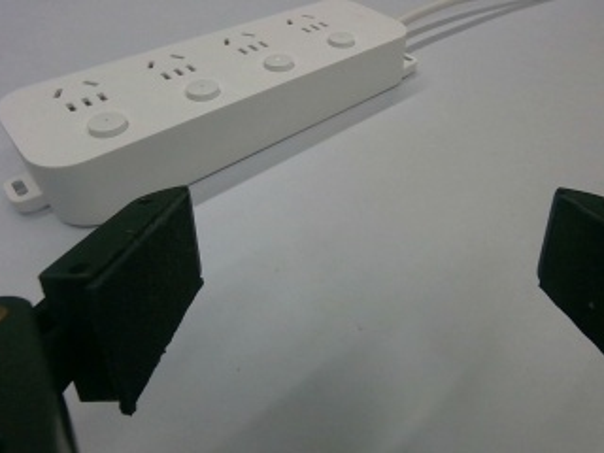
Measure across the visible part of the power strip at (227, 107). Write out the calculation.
True span ~ 19.5 cm
Edge pixels: (27, 165), (408, 55)
Apparent span = sqrt((408 - 27)**2 + (165 - 55)**2) = 397 px
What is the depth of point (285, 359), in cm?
13.3
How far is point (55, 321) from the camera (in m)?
0.07
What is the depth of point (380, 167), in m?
0.20
